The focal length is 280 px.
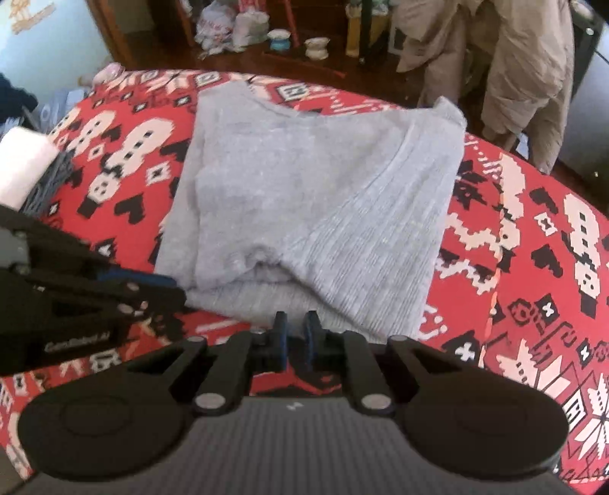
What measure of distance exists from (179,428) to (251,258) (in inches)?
5.15

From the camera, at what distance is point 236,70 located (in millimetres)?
1245

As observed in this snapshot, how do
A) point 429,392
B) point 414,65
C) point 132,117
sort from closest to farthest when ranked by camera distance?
point 429,392 → point 132,117 → point 414,65

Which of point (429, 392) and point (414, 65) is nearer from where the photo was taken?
point (429, 392)

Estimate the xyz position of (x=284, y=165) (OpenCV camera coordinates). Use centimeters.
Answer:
(-0.7, -6.5, 20.9)

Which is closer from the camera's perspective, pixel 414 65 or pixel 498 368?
pixel 498 368

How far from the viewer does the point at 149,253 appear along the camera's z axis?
205mm

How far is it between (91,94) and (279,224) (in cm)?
48.5

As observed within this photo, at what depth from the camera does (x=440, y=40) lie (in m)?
0.535

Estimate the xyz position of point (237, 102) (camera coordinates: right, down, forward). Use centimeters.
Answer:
(-5.5, -14.5, 24.6)

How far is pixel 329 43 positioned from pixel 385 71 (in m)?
0.354

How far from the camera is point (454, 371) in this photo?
0.062 m

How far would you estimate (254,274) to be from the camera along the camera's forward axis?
0.580ft

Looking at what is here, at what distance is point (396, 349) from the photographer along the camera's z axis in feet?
0.252

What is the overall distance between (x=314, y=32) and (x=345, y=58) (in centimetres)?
23.7

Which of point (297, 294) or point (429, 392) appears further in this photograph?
point (297, 294)

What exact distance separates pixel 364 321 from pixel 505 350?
11.3cm

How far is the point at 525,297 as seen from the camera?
16.4 cm

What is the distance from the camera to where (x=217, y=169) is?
201 mm

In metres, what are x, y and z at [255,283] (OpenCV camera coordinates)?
(-0.024, 0.021, 0.180)

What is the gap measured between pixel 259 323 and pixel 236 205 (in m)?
0.081

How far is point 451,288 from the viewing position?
0.176m

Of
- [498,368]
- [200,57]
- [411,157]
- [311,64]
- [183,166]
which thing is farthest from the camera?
[200,57]
